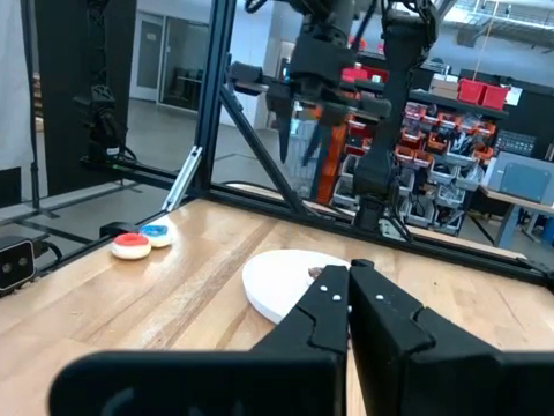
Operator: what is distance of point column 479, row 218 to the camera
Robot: 3.443 m
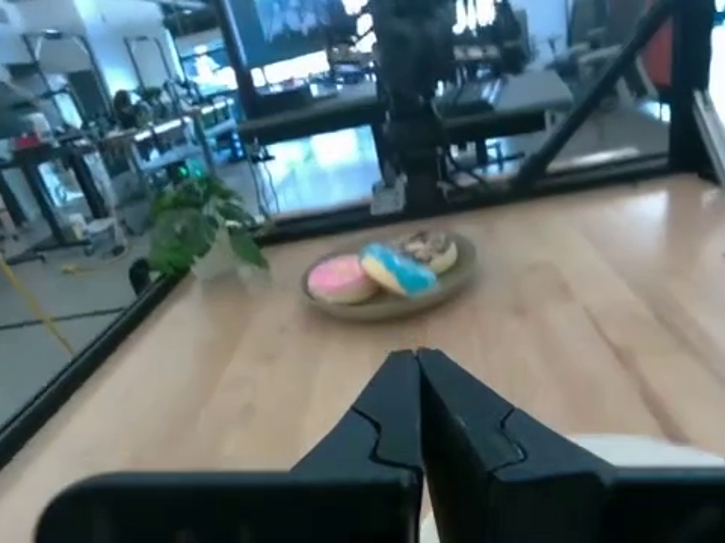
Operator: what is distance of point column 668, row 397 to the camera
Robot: 0.307 m
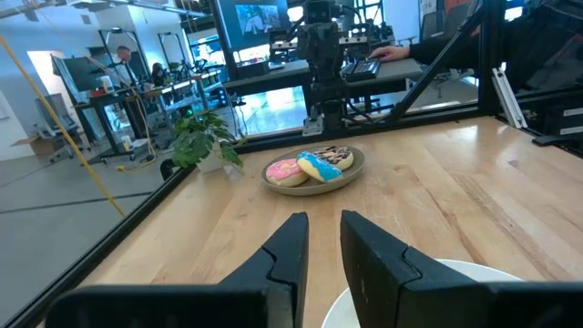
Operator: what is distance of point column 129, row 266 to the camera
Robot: 0.407 m
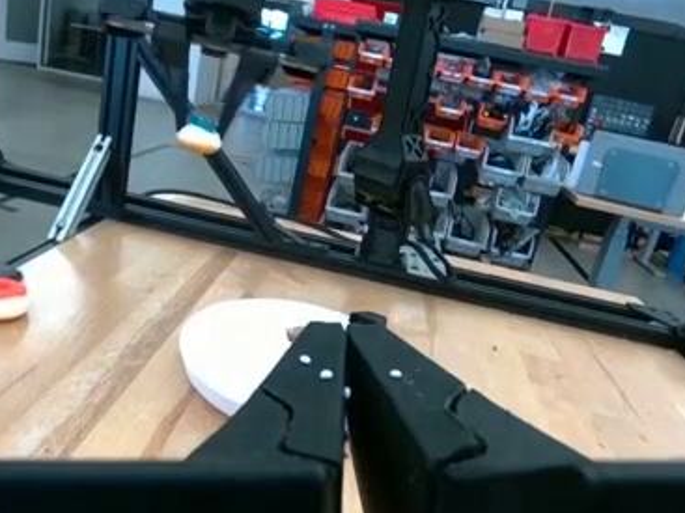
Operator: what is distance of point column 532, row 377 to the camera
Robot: 0.608 m
